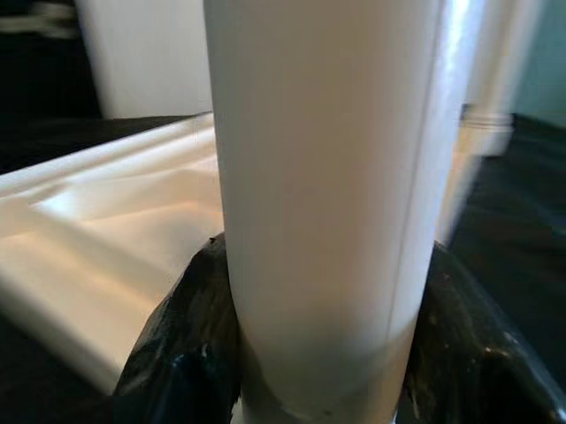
Query: Can you tell how far the spot at (279, 368) is from the camera?
(A) 6.5cm
(B) 13.8cm
Result: A
Query: What is the distance between the camera and the spot at (171, 344)?
(A) 3.1cm
(B) 5.7cm
Result: B
Query: Please report the distance between the lens and the spot at (446, 287).
(A) 6.3cm
(B) 12.2cm
Result: A
Query: distance from camera to the spot at (481, 294)?
(A) 6.3cm
(B) 11.1cm
Result: A
